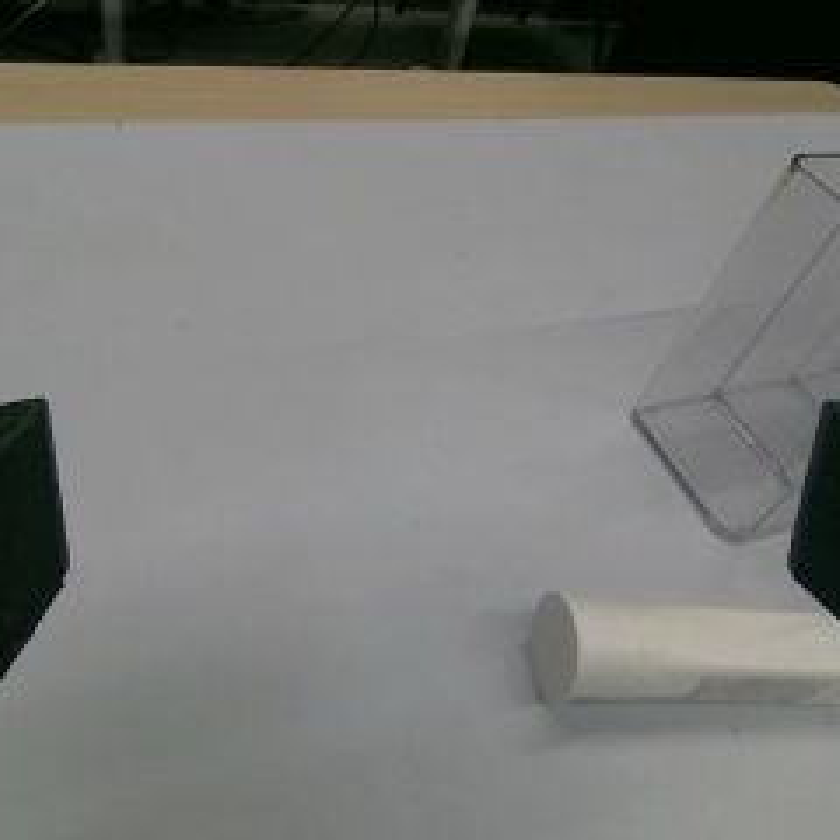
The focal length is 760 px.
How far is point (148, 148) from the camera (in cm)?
32.5
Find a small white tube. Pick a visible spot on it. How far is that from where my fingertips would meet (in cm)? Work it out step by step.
Where the fingertips would meet: at (447, 463), depth ~ 11.2 cm
Small white tube: at (610, 652), depth ~ 17.9 cm
Forward = object depth - fingertip depth = 17.9 - 11.2 = 6.7 cm
Right of the fingertips ~ 4.5 cm
Down from the fingertips ~ 4.9 cm
Straight-line distance = sqrt(forward**2 + right**2 + down**2) = sqrt(6.7**2 + 4.5**2 + 4.9**2) = 9.4 cm
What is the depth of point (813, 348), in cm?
20.0
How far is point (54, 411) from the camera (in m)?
0.222
